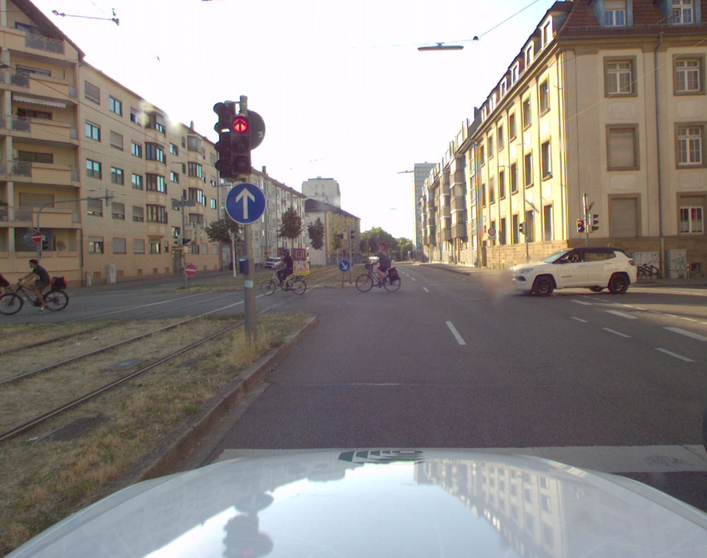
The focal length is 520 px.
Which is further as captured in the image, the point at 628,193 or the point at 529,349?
the point at 628,193

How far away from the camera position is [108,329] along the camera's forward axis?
1152 cm

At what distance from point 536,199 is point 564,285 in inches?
520

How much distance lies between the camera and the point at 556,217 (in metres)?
26.0

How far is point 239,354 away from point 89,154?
3662 cm

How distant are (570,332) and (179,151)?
2013 inches

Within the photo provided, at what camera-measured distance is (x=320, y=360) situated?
7520 mm

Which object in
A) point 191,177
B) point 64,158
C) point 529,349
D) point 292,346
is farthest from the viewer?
point 191,177

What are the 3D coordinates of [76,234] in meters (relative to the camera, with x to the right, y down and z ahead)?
(-18.86, -3.11, 36.13)

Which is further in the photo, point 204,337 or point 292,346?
point 204,337

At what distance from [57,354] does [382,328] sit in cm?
580

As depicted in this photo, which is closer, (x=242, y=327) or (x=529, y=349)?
(x=529, y=349)

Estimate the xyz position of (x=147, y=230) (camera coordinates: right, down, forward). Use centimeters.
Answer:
(-1801, -432, 4624)

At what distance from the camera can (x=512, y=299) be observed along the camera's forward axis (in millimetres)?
16371

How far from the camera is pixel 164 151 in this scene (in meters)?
50.1

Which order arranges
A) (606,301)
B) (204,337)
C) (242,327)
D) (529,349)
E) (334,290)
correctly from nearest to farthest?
(529,349)
(204,337)
(242,327)
(606,301)
(334,290)

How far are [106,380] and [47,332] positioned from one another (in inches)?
228

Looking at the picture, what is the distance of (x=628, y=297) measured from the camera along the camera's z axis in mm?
15749

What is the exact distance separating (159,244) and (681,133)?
4223 centimetres

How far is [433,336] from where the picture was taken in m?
9.38

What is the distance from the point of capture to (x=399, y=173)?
4218 centimetres

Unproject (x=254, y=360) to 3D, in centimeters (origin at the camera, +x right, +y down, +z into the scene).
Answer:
(-130, 106, 699)

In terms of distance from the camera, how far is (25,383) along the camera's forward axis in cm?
658
